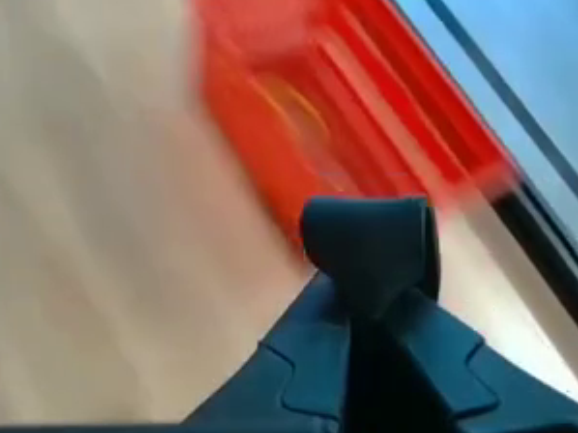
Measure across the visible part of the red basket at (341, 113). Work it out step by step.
True size ~ 11.7 cm
Edges: (240, 158), (420, 45)
Apparent size = sqrt((420 - 240)**2 + (158 - 45)**2) = 213 px
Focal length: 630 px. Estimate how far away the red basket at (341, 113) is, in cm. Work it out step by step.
Depth = focal length * true size / apparent size = 630 * 11.7 / 213 = 34.6 cm
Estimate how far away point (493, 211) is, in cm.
37.6
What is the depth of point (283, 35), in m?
0.361
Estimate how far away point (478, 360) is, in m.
0.070
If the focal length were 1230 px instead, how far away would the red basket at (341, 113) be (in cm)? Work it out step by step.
Depth = focal length * true size / apparent size = 1230 * 11.7 / 213 = 67.6 cm
